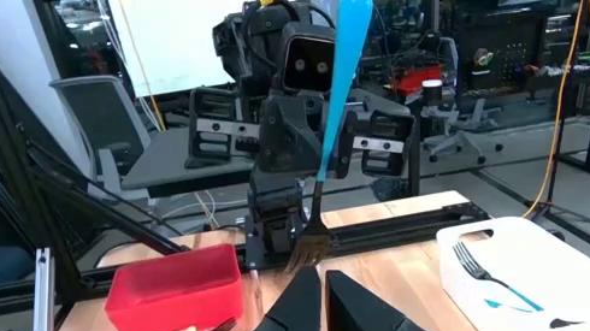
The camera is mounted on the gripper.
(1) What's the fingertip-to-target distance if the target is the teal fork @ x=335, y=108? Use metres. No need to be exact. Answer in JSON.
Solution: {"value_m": 0.14}
